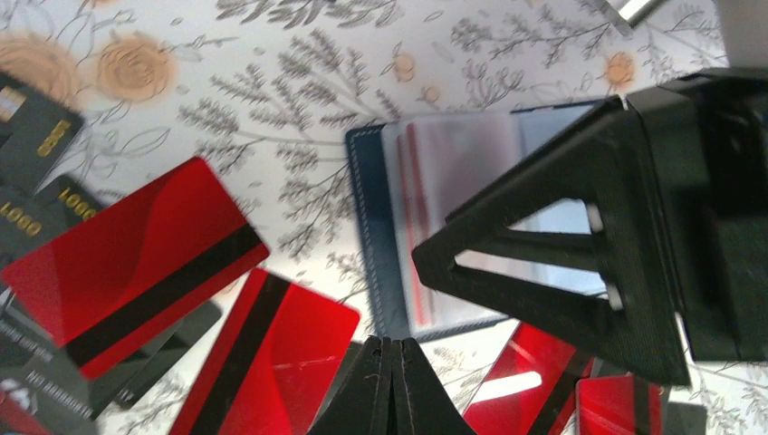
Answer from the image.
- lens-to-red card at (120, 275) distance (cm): 15.9
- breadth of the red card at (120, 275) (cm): 5.4
